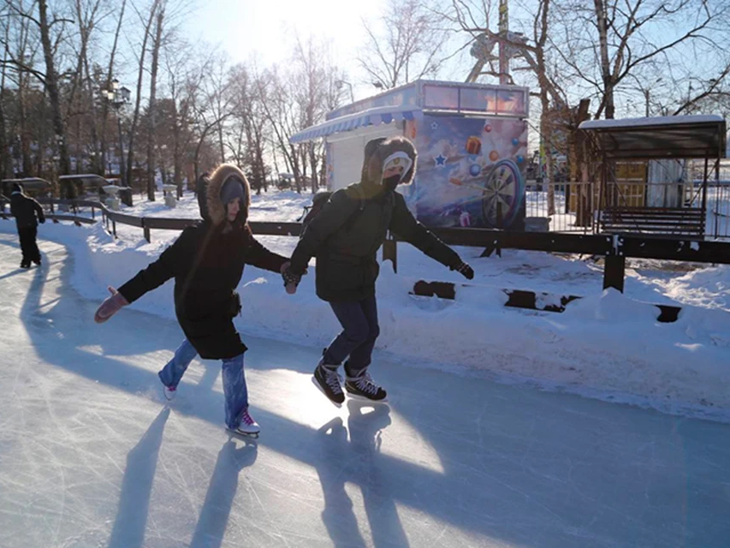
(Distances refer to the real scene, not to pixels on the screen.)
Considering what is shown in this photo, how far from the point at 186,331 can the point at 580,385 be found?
2584 millimetres

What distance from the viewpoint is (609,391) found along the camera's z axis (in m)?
3.73

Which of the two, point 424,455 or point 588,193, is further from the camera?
point 588,193

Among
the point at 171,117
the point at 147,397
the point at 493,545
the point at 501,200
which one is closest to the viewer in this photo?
the point at 493,545

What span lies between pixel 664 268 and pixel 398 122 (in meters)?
5.43

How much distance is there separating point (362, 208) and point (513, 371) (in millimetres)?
1828

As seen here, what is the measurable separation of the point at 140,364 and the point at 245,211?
6.93 feet

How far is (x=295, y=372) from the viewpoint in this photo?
13.8 feet

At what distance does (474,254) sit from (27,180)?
15.0 metres

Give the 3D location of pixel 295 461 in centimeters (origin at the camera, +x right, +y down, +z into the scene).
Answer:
(-34, 92, 283)

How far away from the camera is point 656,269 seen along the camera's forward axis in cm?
905

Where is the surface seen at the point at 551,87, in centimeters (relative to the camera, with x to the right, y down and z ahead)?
(481, -479, 1457)

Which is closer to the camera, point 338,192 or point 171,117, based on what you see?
point 338,192

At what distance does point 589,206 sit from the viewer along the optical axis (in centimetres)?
1237

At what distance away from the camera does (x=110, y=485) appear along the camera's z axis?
2631mm

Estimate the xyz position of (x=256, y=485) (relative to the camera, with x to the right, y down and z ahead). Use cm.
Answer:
(-49, 96, 260)

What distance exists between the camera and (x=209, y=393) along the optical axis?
382 cm

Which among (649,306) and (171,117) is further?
(171,117)

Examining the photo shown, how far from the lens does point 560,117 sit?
14638mm

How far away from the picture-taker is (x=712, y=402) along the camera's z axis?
3.43 metres

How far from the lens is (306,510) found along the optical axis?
7.82 ft

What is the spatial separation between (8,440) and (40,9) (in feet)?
80.3

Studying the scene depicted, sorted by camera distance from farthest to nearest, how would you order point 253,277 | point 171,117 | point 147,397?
point 171,117 → point 253,277 → point 147,397
